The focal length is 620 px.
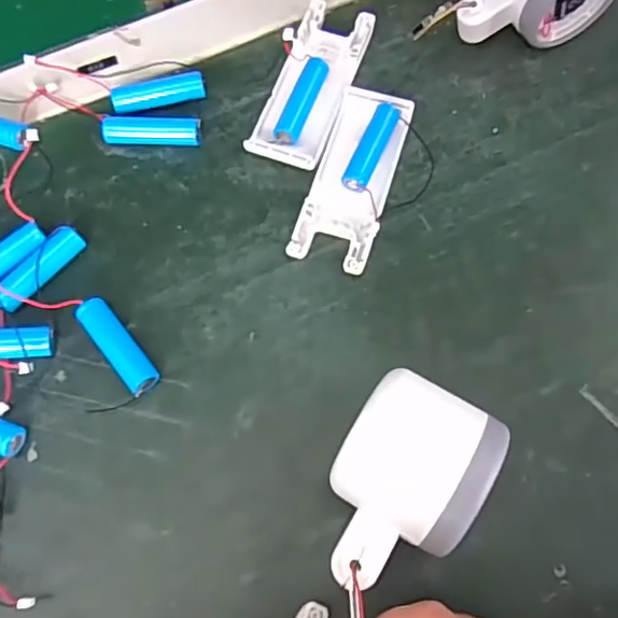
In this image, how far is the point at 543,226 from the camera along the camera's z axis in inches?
12.62

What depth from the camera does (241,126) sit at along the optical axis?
345mm

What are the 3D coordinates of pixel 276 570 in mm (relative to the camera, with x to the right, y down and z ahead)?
(-14, 113, 272)

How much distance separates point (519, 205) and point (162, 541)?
242 millimetres

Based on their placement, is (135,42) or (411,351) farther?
(135,42)

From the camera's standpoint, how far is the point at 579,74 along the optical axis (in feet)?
1.16

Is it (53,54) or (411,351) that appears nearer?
(411,351)

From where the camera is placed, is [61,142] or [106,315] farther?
[61,142]

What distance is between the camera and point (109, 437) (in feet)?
0.95

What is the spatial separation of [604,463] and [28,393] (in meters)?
0.27

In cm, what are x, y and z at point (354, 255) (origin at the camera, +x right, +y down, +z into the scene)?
(2.3, -2.7, 31.0)

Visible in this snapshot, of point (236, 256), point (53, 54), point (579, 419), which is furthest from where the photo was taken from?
point (53, 54)

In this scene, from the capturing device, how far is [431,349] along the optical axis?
299mm

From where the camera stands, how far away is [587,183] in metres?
0.33

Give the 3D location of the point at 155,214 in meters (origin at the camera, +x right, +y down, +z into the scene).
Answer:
(-0.081, -0.050, 0.331)

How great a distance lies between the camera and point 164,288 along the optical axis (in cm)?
31.6

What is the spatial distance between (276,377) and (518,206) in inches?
6.17

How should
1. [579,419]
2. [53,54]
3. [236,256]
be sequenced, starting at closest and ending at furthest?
[579,419] < [236,256] < [53,54]

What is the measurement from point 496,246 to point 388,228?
5.7 centimetres

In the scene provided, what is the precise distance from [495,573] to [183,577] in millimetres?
135

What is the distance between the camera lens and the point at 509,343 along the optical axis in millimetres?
300

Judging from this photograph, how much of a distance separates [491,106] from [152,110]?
7.48 inches

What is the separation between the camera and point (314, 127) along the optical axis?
1.113 feet
